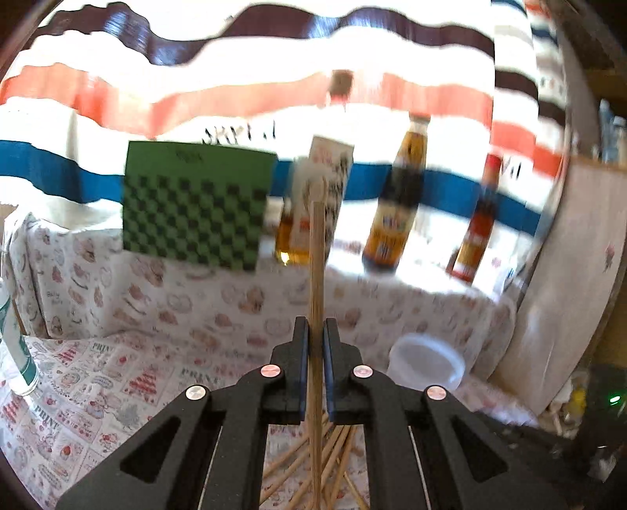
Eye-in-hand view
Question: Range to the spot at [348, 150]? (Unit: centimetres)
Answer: 26.0 centimetres

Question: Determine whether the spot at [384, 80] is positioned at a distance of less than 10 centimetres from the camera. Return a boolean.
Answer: false

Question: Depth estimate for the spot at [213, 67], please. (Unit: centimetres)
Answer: 21.4 centimetres

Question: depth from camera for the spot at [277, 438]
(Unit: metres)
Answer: 0.209 metres

